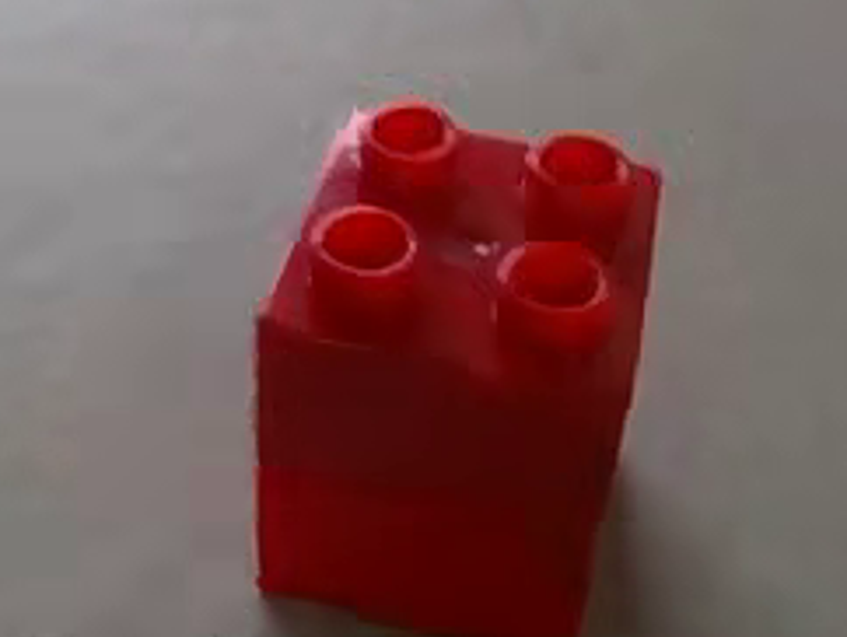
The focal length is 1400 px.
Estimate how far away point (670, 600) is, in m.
0.139
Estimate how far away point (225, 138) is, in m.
0.194
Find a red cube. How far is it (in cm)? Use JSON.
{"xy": [453, 320], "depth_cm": 12.0}
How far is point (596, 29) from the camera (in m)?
0.217
